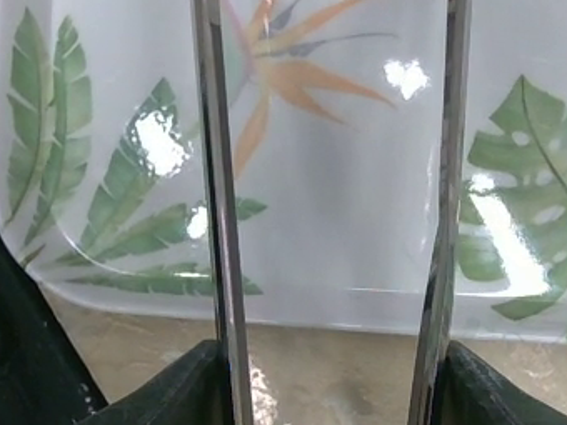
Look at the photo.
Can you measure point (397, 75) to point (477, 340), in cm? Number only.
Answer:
8.9
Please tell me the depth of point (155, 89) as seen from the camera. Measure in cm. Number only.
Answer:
22.4
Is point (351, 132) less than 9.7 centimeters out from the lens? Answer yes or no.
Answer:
No.
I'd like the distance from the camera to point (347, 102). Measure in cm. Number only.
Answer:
21.3
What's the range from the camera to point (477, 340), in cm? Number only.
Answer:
20.5
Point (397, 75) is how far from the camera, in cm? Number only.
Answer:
21.1
